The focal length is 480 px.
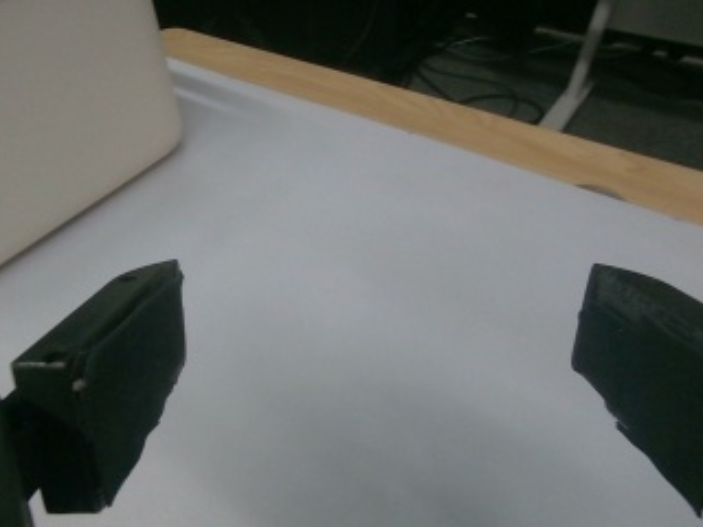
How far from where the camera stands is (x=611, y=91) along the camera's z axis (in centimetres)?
165.9

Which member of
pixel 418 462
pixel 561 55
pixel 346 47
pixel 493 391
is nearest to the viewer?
pixel 418 462

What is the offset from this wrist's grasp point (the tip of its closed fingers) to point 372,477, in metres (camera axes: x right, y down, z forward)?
(0.006, 0.092, 0.107)

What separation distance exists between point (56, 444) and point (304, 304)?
22.3cm

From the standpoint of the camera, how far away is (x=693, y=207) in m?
0.370

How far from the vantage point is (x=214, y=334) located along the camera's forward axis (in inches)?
10.59

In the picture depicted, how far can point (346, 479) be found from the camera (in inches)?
8.61

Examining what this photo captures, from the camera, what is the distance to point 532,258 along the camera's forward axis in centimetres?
31.0

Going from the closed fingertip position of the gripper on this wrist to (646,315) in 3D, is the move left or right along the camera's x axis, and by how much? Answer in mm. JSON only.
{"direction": "right", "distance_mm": 42}

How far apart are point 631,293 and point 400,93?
0.445 meters

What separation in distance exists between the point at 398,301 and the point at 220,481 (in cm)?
13.6

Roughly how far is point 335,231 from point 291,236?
0.098 feet

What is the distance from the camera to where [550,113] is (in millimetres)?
1521

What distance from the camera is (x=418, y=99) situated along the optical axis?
478mm

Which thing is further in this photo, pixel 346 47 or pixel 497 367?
pixel 346 47

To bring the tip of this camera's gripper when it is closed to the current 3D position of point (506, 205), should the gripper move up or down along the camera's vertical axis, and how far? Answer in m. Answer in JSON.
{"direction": "up", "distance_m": 0.048}

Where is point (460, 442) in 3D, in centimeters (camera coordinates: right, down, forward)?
(5.2, 8.6, 23.1)

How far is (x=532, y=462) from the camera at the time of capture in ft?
0.740

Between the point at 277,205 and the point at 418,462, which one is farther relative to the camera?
the point at 277,205

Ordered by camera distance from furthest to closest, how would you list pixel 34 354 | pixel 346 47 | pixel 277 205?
pixel 346 47 > pixel 277 205 > pixel 34 354

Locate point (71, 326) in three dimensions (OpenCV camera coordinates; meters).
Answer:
(-0.041, 0.009, 0.067)

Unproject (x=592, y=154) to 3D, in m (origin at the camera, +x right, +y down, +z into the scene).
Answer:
(0.204, -0.093, 0.414)

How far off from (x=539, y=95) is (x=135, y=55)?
1.613 meters

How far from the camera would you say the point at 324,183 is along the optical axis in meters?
0.359

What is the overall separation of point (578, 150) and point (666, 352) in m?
0.393

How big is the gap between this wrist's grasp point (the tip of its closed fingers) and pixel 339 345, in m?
0.159

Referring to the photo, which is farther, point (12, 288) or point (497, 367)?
point (12, 288)
